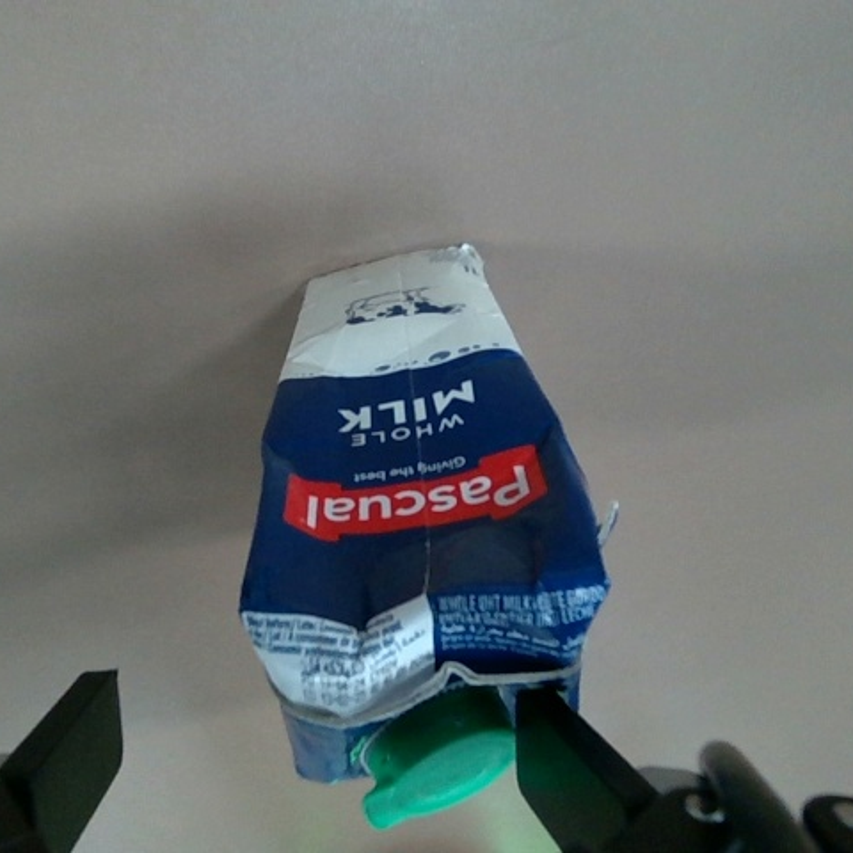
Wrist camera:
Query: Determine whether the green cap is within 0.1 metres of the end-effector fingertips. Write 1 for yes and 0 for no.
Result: 1
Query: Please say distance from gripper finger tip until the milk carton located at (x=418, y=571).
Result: around 0.063 metres
